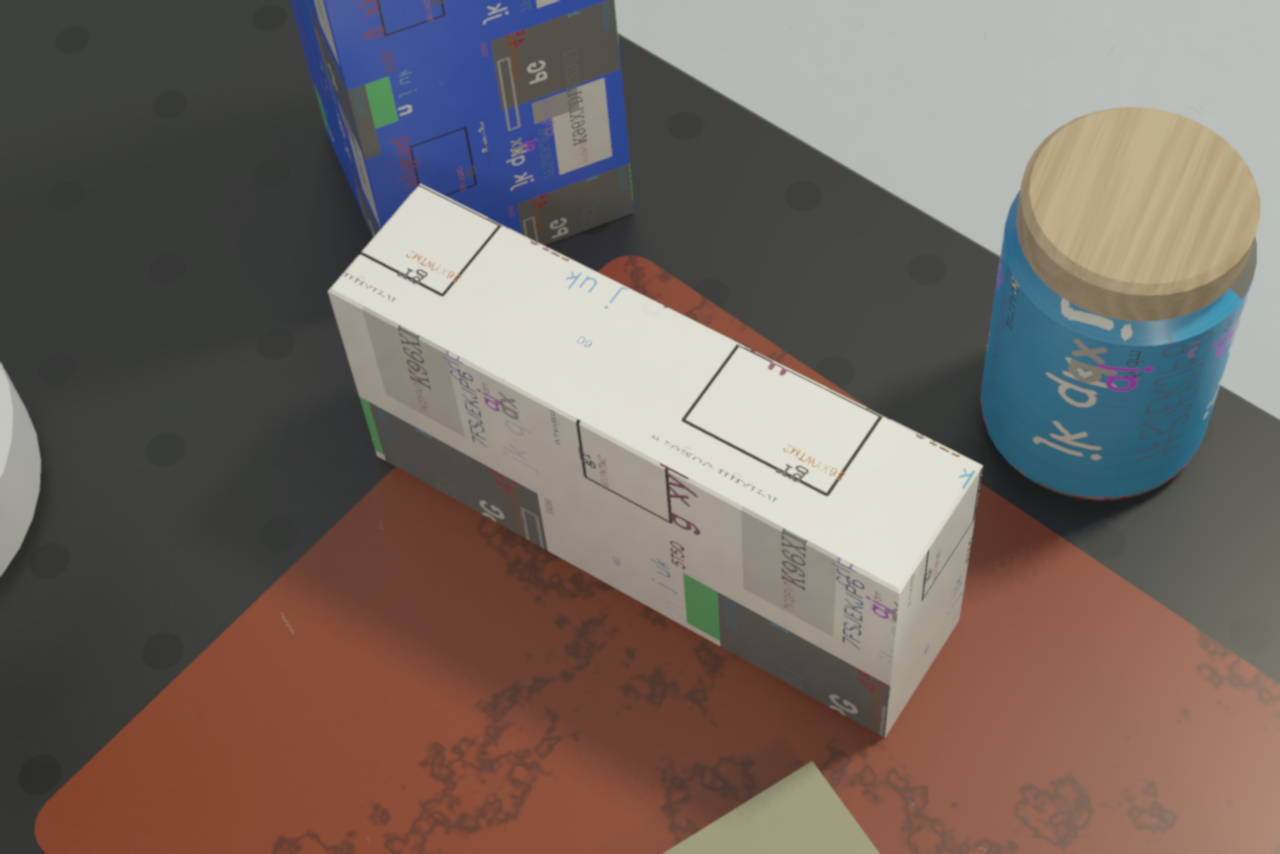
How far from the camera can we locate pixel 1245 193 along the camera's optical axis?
54.1 cm

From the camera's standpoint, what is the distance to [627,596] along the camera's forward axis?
0.606 meters

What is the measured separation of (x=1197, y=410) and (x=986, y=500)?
65mm

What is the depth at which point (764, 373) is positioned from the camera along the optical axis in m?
0.543

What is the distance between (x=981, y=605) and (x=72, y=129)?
12.81 inches

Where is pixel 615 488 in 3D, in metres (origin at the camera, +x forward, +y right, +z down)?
(0.556, -0.006, 0.015)

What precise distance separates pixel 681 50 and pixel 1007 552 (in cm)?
105.2

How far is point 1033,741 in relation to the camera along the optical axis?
57.8 centimetres

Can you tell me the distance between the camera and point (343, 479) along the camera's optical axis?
2.070 ft

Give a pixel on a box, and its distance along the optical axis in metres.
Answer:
[660,455], 0.532 metres

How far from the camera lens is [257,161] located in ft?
2.276

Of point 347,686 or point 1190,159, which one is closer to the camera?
point 1190,159

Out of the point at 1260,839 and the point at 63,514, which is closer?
the point at 1260,839

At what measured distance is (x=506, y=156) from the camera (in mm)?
629

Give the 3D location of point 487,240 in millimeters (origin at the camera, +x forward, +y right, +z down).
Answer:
(569, -39, -48)

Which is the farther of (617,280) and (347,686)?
(617,280)

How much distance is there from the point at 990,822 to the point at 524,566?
0.473 ft

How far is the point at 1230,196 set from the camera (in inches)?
21.28
